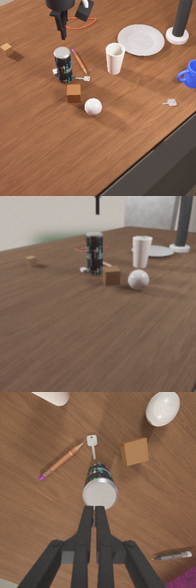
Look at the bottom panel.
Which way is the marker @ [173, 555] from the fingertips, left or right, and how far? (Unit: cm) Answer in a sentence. Relative to the jaws, the side-to-side position of the marker @ [173, 555] is 26.4 centimetres right.
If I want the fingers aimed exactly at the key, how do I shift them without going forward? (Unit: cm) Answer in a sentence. The planar move that aligns the end effector with the key is 0.5 centimetres left and 6.2 centimetres up.
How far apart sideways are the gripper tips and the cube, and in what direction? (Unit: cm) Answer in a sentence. Measured left/right from the fingertips, the cube sits 7.9 centimetres right.
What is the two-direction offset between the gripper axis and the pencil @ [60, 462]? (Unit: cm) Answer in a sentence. Pointing the fingers straight at the pencil @ [60, 462] calls for a shift of 8.1 centimetres left and 2.2 centimetres up.
